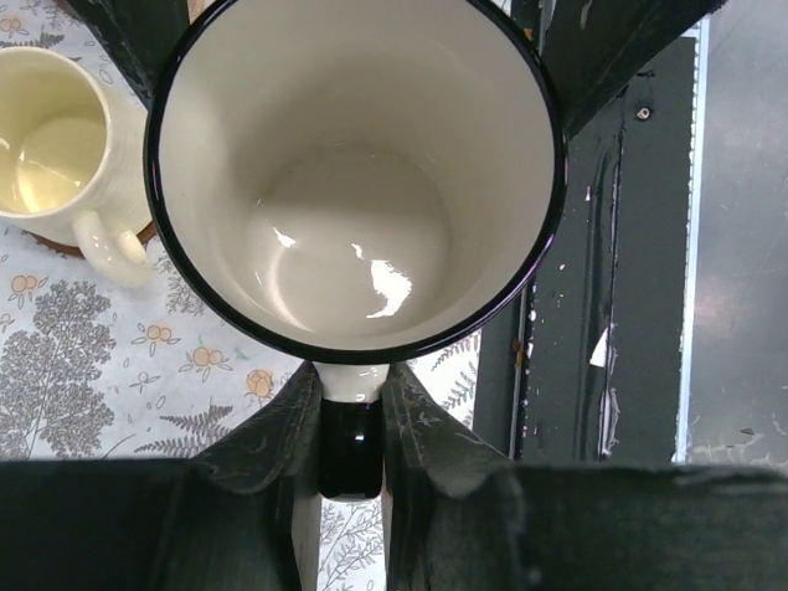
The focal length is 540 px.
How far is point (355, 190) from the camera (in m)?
0.16
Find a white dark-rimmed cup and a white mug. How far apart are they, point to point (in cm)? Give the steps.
White dark-rimmed cup: at (355, 139), depth ≈ 15.6 cm
White mug: at (37, 130), depth ≈ 34.5 cm
Offset across the image ≈ 22.1 cm
Depth offset = 34.5 - 15.6 = 18.9 cm
Straight-line distance = sqrt(offset across the image^2 + depth offset^2) = sqrt(22.1^2 + 18.9^2) = 29.1 cm
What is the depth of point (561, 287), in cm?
39.9
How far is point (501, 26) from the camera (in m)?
0.11
